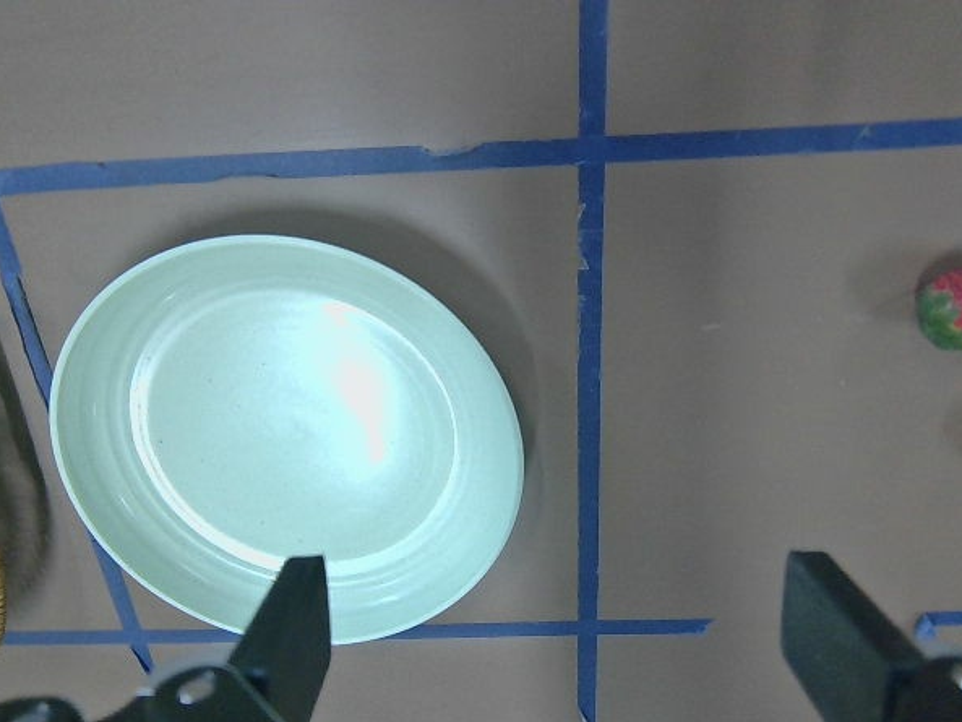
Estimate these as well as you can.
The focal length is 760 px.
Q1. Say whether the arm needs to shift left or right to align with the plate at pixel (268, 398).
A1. The plate at pixel (268, 398) is positioned to the gripper's left.

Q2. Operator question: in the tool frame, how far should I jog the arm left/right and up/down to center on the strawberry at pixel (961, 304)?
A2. The in-plane displacement from the gripper axis to the strawberry at pixel (961, 304) amounts to 0.157 metres to the right and 0.043 metres up.

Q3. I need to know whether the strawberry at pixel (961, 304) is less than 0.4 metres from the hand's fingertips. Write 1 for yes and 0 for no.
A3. 1

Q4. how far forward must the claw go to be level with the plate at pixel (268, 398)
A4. The gripper's remaining advance to be level with the plate at pixel (268, 398) is 0.166 metres.

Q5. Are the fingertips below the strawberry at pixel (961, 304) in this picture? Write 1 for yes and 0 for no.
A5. 1.

